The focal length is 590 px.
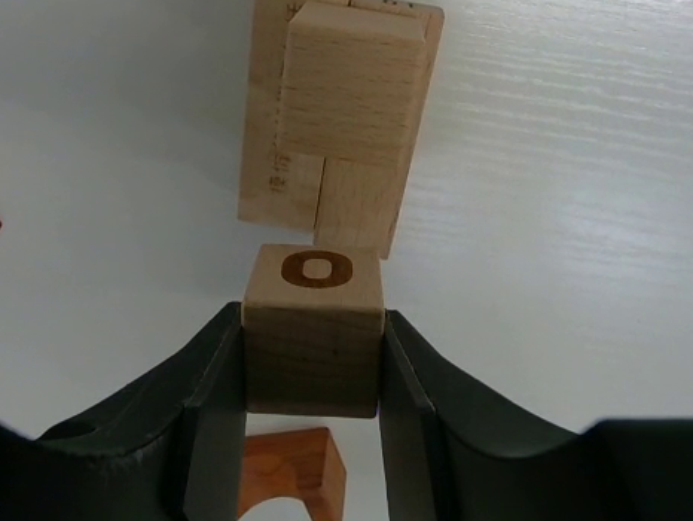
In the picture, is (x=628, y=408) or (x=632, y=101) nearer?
(x=632, y=101)

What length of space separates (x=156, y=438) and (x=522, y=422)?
0.04 meters

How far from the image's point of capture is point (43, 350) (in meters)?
0.24

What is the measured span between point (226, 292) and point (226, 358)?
11.1cm

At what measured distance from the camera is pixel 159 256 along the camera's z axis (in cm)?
20.9

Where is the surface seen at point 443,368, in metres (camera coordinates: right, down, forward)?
(0.016, 0.018, 0.100)

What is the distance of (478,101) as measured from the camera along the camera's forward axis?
0.557ft

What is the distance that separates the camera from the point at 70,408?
0.26 m

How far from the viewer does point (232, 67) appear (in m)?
0.17

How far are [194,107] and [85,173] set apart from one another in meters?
0.05

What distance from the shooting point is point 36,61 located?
0.568ft

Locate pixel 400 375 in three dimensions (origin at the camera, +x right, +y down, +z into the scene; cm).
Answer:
(0.9, 1.9, 10.1)

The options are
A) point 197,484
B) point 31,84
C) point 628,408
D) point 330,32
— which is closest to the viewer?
point 197,484

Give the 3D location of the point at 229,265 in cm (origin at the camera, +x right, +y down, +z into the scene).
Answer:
(-4.2, 0.2, 20.8)

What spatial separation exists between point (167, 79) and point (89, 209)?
0.06 m

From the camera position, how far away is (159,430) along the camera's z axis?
0.07m

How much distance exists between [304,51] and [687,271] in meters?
0.15

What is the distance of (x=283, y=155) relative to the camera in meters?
0.17

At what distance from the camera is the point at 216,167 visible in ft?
0.62

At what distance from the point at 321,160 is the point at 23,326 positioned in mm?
151

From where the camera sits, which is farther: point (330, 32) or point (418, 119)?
point (418, 119)

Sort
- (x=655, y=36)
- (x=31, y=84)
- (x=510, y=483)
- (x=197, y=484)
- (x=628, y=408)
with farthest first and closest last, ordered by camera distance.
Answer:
(x=628, y=408)
(x=31, y=84)
(x=655, y=36)
(x=197, y=484)
(x=510, y=483)

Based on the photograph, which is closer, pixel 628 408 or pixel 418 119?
pixel 418 119
